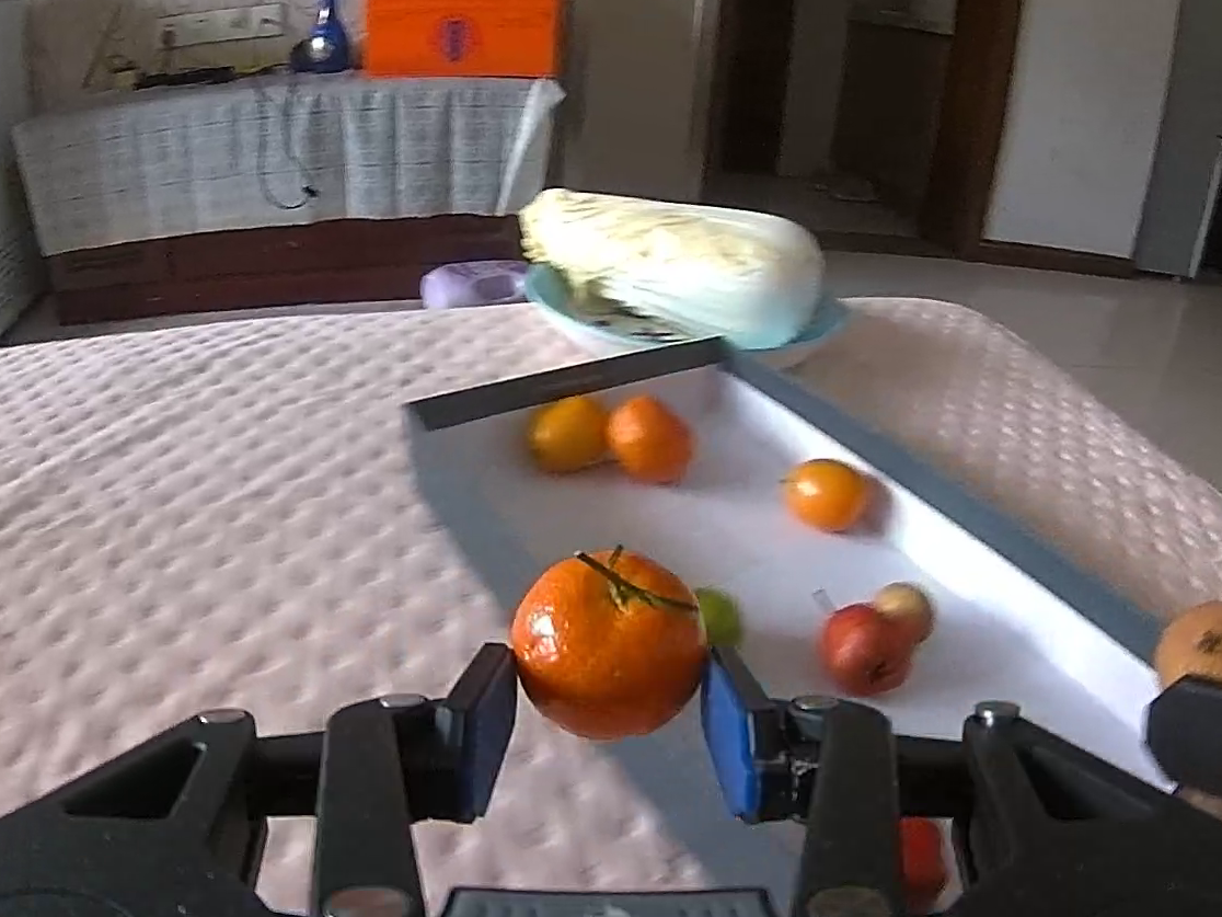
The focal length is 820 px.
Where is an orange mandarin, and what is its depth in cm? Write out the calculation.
Pixel: (610, 642)
Endpoints: (578, 555), (645, 734)
Size in pixels = sqrt((645 - 578)**2 + (734 - 555)**2) = 191 px
Real size ~ 3.6 cm
Depth = focal length * real size / size in pixels = 820 * 3.6 / 191 = 15.5 cm
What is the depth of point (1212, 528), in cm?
36.8
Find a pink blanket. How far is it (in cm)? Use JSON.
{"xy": [99, 497], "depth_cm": 33.1}
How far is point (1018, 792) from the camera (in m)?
0.074
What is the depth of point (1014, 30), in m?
2.069
